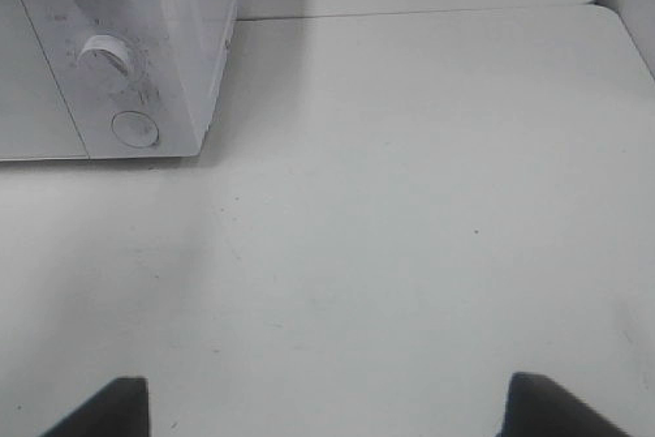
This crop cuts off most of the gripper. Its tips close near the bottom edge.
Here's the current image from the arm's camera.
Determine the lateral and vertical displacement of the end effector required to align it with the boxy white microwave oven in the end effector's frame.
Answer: left: 19.6 cm; up: 3.2 cm
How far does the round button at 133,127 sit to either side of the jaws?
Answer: left: 14.2 cm
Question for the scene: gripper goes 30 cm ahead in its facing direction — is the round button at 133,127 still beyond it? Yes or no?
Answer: yes
